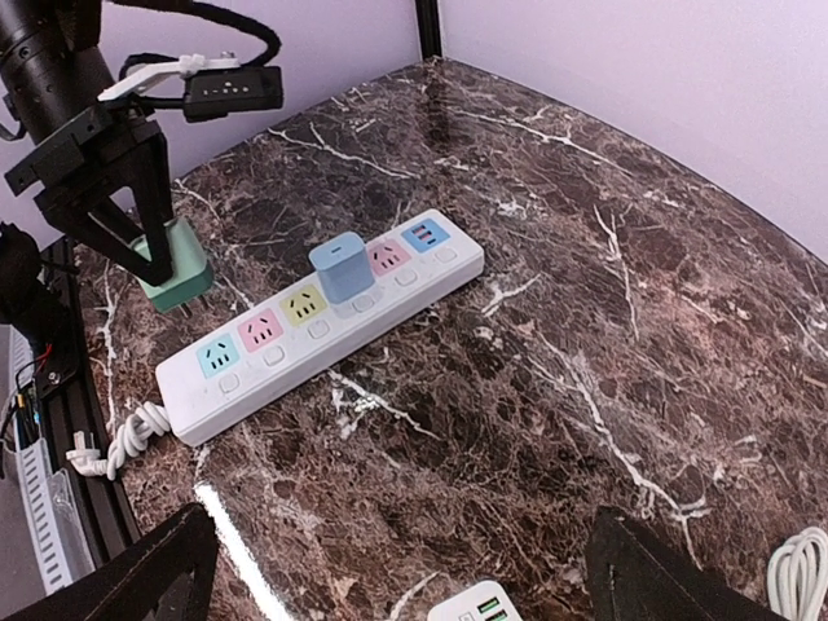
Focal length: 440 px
Prompt: Counting sideways only, which of the light-blue plug at <340, 264> or the green plug at <190, 281> sits farther from the left side of the frame?
a: the green plug
b: the light-blue plug
Response: b: the light-blue plug

Prompt: If the image were flipped top to bottom before planning, on which side, right or left, would the green plug at <190, 281> appear?
a: right
b: left
Response: b: left

Prompt: If claim one is that the light-blue plug at <340, 264> is narrower than the long power strip at <298, 333> and claim two is that the light-blue plug at <340, 264> is wider than the long power strip at <298, 333>, which is mistaken, claim one or claim two?
a: claim one
b: claim two
Response: b: claim two

Prompt: To fill a windowsill from end to end, which would you need a smaller number of, the light-blue plug at <340, 264> or the long power strip at <298, 333>?
a: the light-blue plug
b: the long power strip
Response: b: the long power strip

